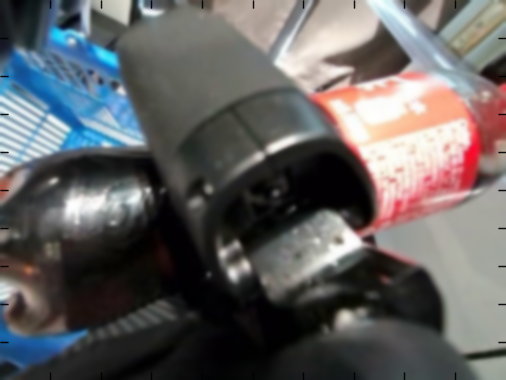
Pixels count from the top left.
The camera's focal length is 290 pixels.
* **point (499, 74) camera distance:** 44 cm.
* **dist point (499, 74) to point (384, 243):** 39 cm.
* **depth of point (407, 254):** 65 cm.
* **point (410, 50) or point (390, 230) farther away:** Point (390, 230).
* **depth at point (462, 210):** 54 cm.
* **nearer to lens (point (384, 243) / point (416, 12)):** Point (416, 12).
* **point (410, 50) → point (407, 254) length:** 43 cm.
